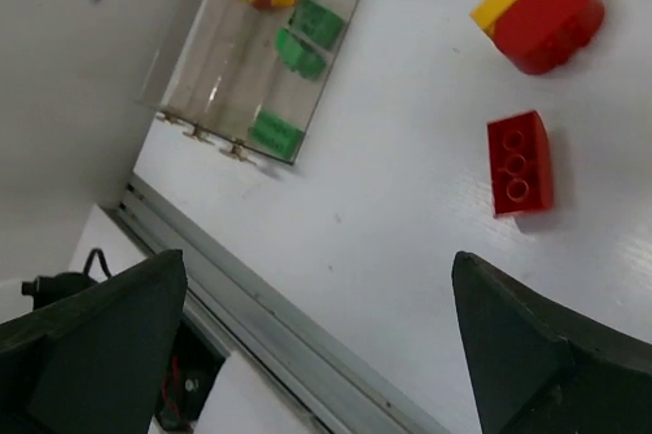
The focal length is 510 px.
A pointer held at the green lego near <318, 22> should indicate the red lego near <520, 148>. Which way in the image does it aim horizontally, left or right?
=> Right
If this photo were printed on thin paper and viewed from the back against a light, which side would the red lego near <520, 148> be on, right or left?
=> Left
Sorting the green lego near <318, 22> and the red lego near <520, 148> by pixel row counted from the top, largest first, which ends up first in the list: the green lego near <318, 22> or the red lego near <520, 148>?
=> The red lego
